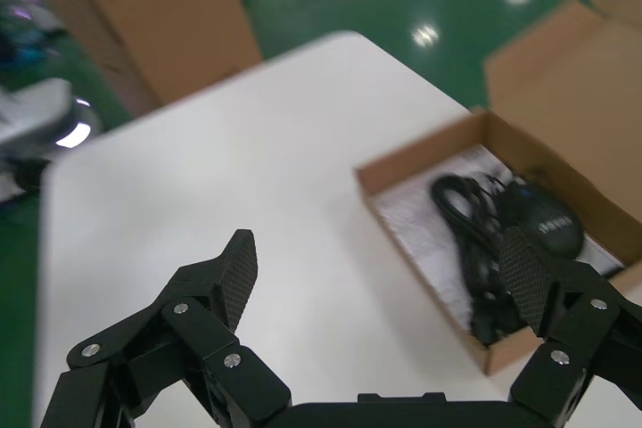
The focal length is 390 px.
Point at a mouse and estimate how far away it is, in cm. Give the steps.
Location: (531, 209)
Edges: (497, 195), (584, 239)
Size in pixels = √((584 - 497)² + (239 - 195)²) = 97 px
Actual size ≈ 8.7 cm
Distance = focal length × actual size / size in pixels = 390 × 8.7 / 97 = 35.0 cm
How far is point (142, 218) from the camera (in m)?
0.535
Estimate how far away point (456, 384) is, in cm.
32.1
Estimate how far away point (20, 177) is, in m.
1.811
